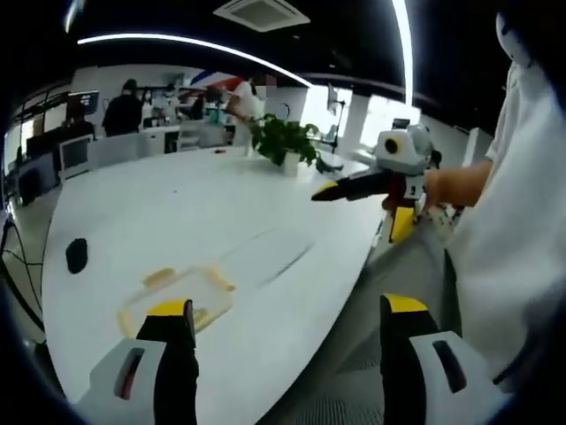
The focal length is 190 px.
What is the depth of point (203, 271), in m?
0.307
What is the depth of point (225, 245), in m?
0.385
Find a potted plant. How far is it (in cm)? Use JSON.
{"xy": [281, 141], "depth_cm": 83.5}
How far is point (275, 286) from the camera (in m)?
0.316
